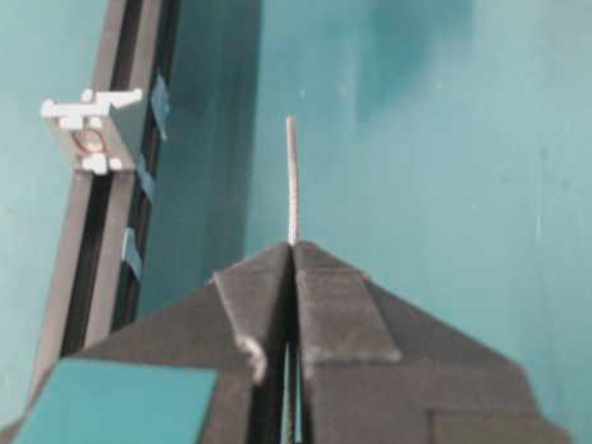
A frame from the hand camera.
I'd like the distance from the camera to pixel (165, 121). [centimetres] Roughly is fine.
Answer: 31 centimetres or so.
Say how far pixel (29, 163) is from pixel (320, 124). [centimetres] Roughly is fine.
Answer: That's roughly 11 centimetres.
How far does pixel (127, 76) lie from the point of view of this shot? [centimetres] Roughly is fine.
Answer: The camera is 28 centimetres from pixel (127, 76).
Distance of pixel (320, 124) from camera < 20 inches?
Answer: yes
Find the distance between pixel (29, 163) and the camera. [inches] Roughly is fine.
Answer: I'd say 12 inches.
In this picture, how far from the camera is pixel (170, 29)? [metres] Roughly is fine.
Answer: Looks like 0.30 metres.
